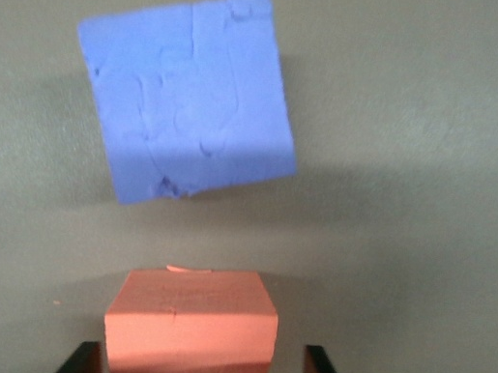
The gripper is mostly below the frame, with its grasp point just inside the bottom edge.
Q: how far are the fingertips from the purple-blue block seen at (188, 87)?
11.6 cm

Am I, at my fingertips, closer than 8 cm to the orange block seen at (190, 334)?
yes

